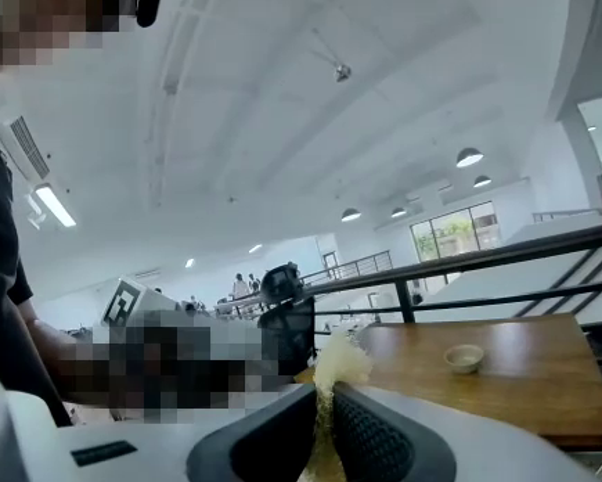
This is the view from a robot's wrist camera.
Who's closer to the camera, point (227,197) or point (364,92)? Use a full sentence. Between point (227,197) and point (364,92), the lens is nearest to point (364,92).
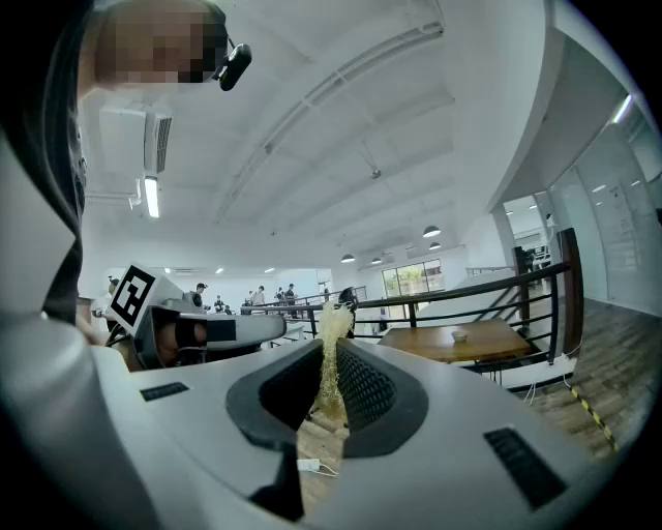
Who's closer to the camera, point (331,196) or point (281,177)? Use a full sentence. Between point (331,196) and point (281,177), the lens is nearest to point (281,177).
